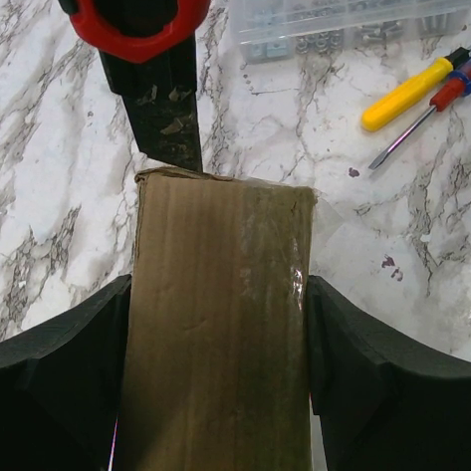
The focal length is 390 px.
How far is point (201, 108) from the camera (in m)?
0.377
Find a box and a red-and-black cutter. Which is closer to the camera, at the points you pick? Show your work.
Box: at (216, 385), depth ≈ 12.1 cm
Red-and-black cutter: at (142, 32), depth ≈ 8.7 cm
Comparison: 8.7 < 12.1
Closer: red-and-black cutter
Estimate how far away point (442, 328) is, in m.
0.275
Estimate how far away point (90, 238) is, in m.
0.366
